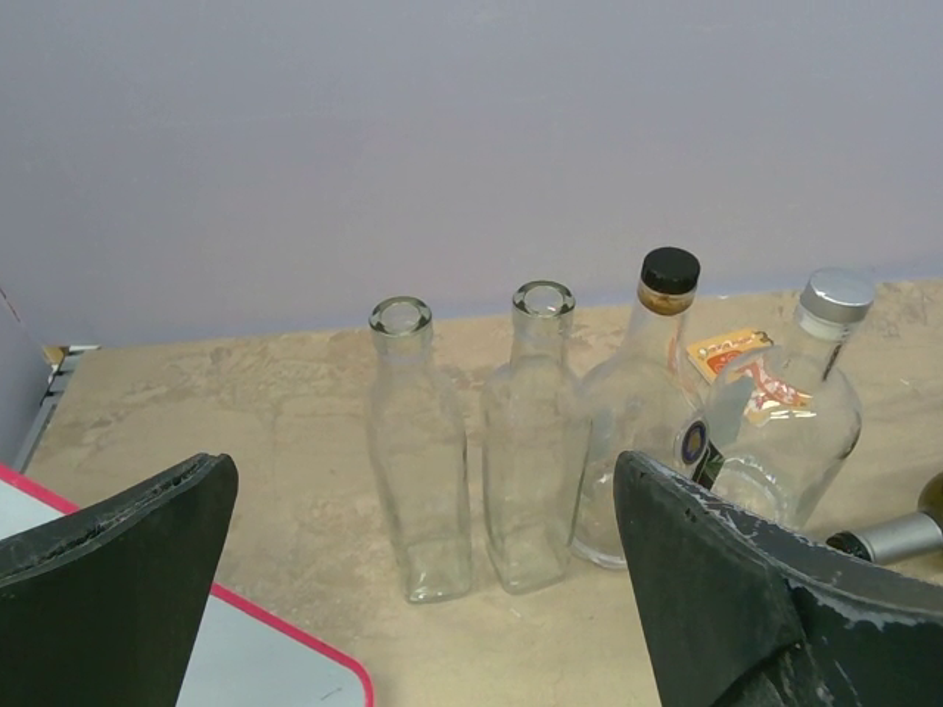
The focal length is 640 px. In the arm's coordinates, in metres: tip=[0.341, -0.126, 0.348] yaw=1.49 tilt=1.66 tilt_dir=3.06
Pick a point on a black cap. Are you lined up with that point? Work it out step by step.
Black cap: pixel (672, 265)
Where the gripper would land, going straight down: below the picture
Gap right in the picture ≈ 0.116 m
Gap up in the picture ≈ 0.178 m
Picture right, in the arm's axes = (cos(yaw), sin(yaw)) = (cos(1.49), sin(1.49)) = (0.081, 0.997)
Picture up, in the arm's axes = (-sin(yaw), cos(yaw)) = (-0.997, 0.081)
Move = gap right × picture right + gap up × picture up = 0.116 × (0.081, 0.997) + 0.178 × (-0.997, 0.081) = (-0.168, 0.130) m
New position = tip + move = (0.341, -0.126) + (-0.168, 0.130) = (0.173, 0.004) m
Length of the move = √((-0.168)² + 0.130²) = 0.212 m
Lined up (within 0.02 m)? 0.212 ≥ 0.02, so no
